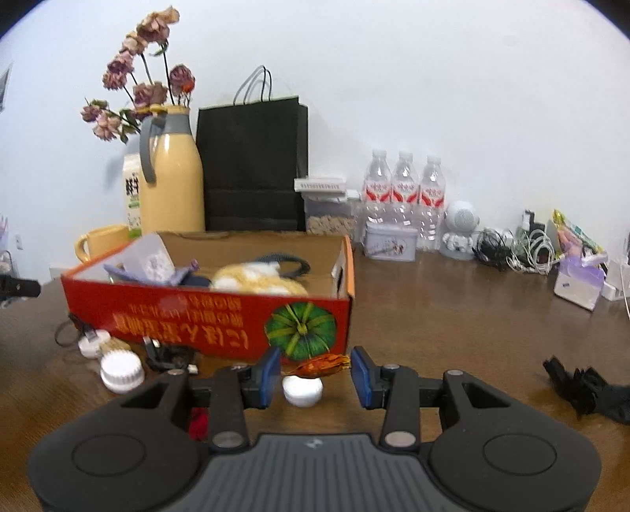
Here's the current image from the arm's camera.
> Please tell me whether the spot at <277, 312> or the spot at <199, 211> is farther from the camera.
spot at <199, 211>
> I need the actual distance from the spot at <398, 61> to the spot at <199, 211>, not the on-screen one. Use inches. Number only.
22.8
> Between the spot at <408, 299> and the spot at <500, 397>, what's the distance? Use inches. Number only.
13.2
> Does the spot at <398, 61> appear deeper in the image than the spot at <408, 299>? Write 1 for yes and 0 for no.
1
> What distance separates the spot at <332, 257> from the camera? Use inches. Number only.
17.4
